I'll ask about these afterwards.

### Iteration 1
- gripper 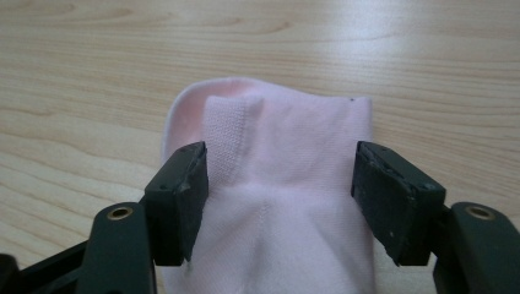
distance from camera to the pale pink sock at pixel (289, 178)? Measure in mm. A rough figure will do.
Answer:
99 mm.
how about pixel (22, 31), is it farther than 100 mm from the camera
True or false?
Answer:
True.

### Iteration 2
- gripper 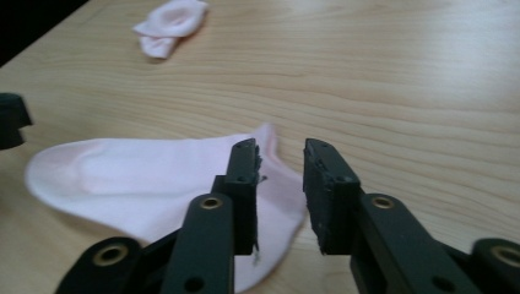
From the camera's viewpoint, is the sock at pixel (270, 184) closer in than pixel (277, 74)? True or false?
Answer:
True.
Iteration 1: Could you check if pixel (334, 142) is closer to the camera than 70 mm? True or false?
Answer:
False.
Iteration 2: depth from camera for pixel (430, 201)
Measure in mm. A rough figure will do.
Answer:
125 mm.
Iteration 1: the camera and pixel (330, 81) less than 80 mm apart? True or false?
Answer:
False.
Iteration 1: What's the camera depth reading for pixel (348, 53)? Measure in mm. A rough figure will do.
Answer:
154 mm.
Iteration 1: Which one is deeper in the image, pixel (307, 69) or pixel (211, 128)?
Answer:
Pixel (307, 69).
